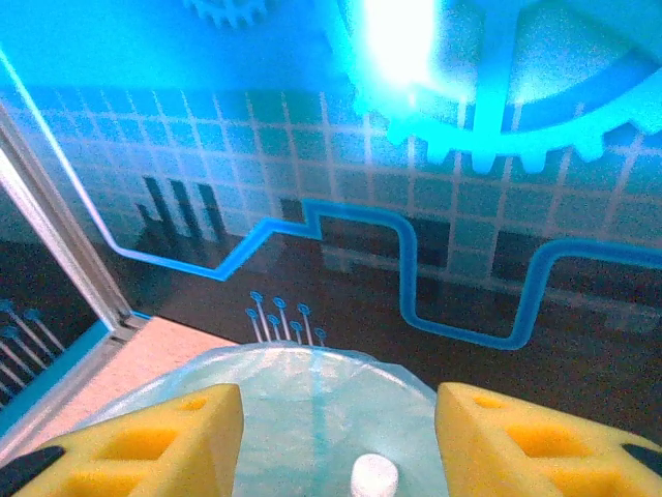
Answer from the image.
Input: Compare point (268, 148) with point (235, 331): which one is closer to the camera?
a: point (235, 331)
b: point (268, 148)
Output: b
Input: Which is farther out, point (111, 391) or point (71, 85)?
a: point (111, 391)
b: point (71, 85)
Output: a
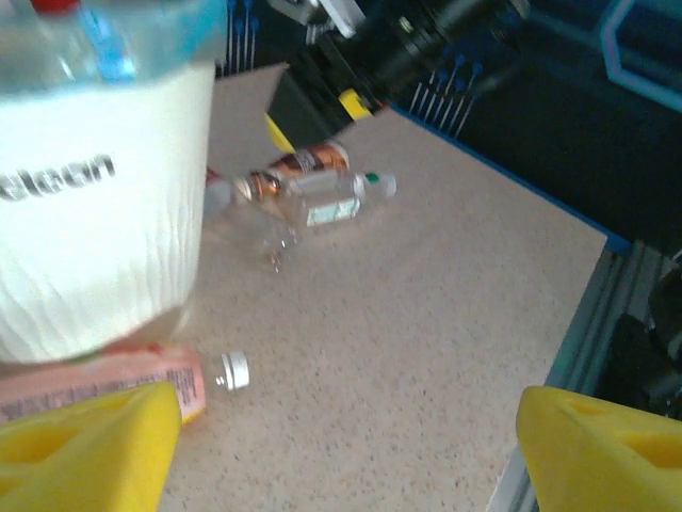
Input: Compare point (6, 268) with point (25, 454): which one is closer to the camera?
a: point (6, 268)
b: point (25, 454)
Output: b
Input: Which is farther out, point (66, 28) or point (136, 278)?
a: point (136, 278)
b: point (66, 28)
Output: a
